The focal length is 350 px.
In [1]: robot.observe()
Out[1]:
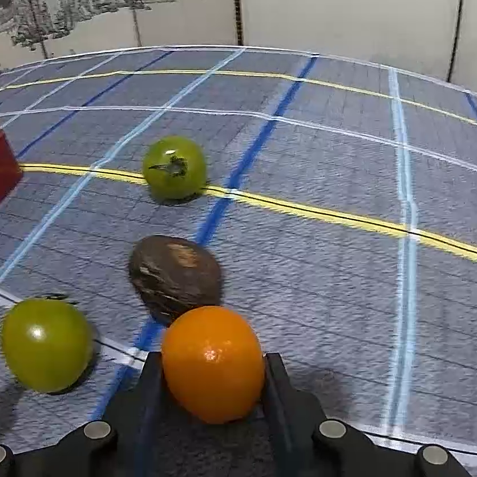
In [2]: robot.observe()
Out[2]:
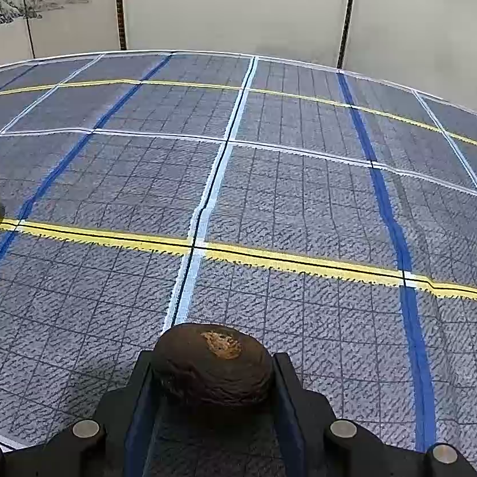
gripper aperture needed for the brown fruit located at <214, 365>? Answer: ~3.7 centimeters
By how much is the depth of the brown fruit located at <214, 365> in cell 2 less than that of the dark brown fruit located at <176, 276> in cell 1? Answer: 2.8 centimeters
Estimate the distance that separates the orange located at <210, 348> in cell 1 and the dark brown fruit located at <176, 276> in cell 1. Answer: ~3.6 centimeters
